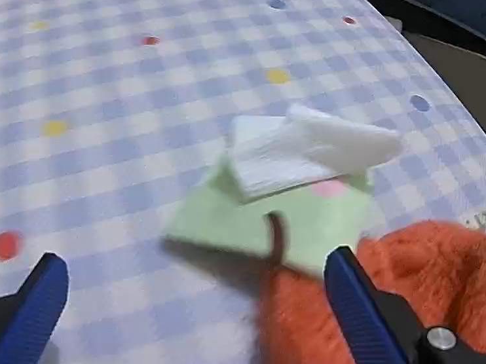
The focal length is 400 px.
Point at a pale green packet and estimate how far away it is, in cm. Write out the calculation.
Location: (325, 215)
Edges: (195, 187), (361, 231)
Size in pixels = sqrt((361 - 195)^2 + (231 - 187)^2) = 172 px
Physical size: about 7.5 cm
Depth = focal length * physical size / size in pixels = 400 * 7.5 / 172 = 17.4 cm
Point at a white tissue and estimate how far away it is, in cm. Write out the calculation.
Location: (303, 147)
Edges: (305, 107), (322, 180)
Size in pixels = sqrt((322 - 305)^2 + (180 - 107)^2) = 75 px
Physical size: about 3.4 cm
Depth = focal length * physical size / size in pixels = 400 * 3.4 / 75 = 18.1 cm
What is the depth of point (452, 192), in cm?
19.7
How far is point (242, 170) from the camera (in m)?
0.170
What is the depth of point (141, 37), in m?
0.268
